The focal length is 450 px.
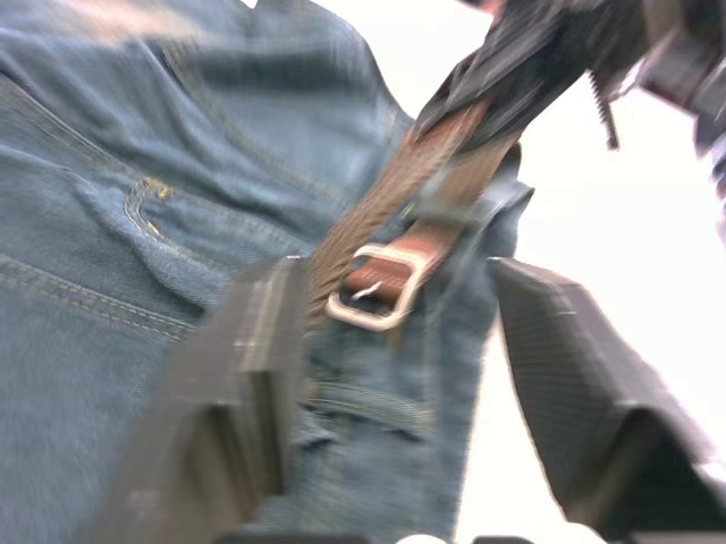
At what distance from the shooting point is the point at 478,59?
0.155 metres

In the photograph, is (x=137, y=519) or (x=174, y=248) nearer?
(x=137, y=519)

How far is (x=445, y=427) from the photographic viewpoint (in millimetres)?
197

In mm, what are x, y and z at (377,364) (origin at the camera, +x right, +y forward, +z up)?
(7, 207, -44)

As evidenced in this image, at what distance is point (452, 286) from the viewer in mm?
235

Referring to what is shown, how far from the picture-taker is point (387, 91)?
344mm

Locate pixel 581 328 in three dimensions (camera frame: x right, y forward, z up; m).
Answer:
(0.034, 0.069, -0.009)

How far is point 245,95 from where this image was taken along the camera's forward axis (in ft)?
0.993

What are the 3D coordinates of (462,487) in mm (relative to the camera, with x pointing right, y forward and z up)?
(42, 185, -91)

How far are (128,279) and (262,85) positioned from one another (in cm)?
16.9

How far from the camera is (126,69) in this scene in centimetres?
25.7

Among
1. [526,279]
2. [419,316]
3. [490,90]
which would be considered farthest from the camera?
[419,316]

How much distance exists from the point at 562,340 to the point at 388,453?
136mm

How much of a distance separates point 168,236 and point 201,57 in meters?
0.130

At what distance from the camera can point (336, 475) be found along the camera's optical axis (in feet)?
0.594

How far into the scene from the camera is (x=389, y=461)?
0.609 feet

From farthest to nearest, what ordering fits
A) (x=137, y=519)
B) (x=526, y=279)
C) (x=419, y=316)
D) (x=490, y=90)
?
1. (x=419, y=316)
2. (x=490, y=90)
3. (x=526, y=279)
4. (x=137, y=519)

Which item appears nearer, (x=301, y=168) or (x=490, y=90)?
(x=490, y=90)

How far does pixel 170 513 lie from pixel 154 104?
0.257 meters

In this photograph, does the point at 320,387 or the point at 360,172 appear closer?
the point at 320,387

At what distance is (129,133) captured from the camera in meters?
0.249

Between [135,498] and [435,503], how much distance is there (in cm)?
14.8

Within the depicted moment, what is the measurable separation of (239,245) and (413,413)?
0.125 metres
